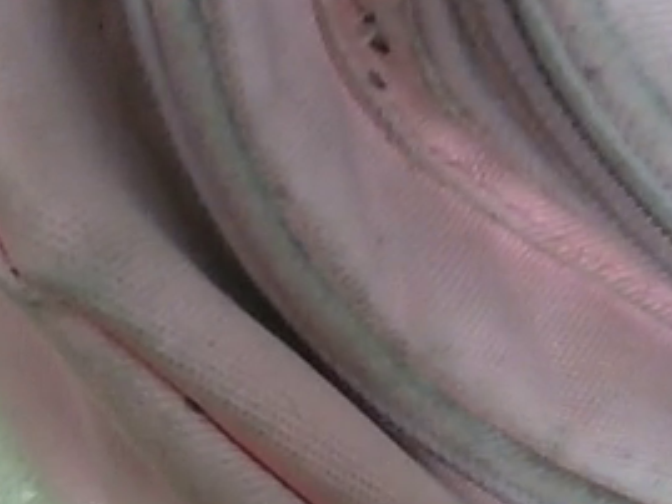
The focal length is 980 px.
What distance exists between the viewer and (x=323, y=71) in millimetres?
100

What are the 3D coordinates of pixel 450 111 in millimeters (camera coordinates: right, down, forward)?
(12, -15, 104)

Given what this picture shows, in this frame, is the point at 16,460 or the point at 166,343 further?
the point at 16,460

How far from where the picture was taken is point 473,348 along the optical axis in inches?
4.13

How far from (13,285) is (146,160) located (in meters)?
0.018

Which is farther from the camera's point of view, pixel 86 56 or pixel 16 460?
pixel 16 460

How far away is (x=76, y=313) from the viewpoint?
9.2cm

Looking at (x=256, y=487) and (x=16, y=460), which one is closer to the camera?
(x=256, y=487)

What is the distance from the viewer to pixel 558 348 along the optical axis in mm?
110

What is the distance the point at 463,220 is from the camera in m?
0.107

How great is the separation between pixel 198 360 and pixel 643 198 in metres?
0.050

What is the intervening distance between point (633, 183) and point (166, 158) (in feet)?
0.161

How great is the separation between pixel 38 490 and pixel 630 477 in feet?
0.233

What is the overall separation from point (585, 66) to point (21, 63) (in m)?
0.056

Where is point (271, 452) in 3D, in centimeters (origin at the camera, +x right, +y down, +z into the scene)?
(-0.6, 1.9, 9.5)

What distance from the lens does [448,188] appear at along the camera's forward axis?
106 mm

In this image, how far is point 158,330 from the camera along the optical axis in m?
0.092

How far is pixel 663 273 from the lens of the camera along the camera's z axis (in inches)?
4.46

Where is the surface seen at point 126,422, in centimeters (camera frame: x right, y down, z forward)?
(-2.1, 1.7, 9.5)

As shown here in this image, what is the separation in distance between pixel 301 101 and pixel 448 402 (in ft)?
0.115

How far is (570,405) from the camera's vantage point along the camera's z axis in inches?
4.31
